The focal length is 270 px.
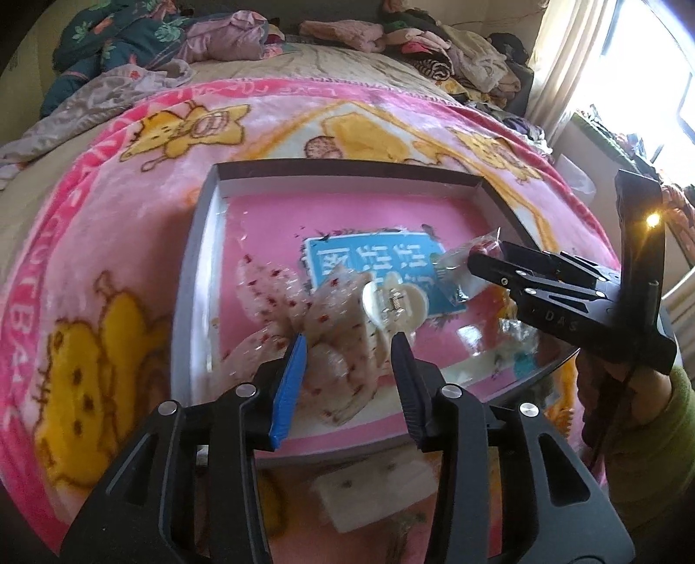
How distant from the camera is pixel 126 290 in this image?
0.503 ft

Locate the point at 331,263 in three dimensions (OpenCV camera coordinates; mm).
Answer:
(-12, -10, 202)

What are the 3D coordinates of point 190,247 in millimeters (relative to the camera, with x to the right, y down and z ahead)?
(-100, -18, 149)

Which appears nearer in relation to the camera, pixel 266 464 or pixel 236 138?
pixel 266 464

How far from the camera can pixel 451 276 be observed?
7.99 inches

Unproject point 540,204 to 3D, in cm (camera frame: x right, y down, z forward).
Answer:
(33.6, -12.6, 36.4)

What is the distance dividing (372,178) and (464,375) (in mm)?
199

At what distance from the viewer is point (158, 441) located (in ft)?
0.159

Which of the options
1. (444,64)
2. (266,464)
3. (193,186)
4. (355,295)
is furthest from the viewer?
(444,64)

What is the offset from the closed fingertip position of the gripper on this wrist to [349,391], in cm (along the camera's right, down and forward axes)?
(0.2, 2.1, -0.9)

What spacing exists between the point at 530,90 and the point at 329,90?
1.614 m

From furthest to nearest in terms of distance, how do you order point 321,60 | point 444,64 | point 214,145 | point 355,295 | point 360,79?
1. point 444,64
2. point 321,60
3. point 360,79
4. point 214,145
5. point 355,295

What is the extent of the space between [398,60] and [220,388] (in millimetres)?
1684

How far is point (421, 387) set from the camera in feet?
0.263

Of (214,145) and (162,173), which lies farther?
(214,145)

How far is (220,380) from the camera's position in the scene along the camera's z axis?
0.388 ft

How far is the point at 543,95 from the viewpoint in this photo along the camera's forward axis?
1.042 metres

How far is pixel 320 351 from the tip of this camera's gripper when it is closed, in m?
0.015

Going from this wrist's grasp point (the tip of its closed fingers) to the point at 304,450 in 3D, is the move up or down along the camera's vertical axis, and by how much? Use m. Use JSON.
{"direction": "down", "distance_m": 0.060}

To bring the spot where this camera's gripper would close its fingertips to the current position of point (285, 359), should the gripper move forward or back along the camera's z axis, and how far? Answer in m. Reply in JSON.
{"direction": "back", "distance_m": 0.034}

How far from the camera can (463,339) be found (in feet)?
0.612

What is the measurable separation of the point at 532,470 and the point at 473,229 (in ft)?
0.876

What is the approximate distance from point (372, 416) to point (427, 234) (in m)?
0.172

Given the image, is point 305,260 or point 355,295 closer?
point 355,295

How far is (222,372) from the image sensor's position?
119 millimetres

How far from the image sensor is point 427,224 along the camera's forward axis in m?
0.256

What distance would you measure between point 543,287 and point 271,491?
203 mm
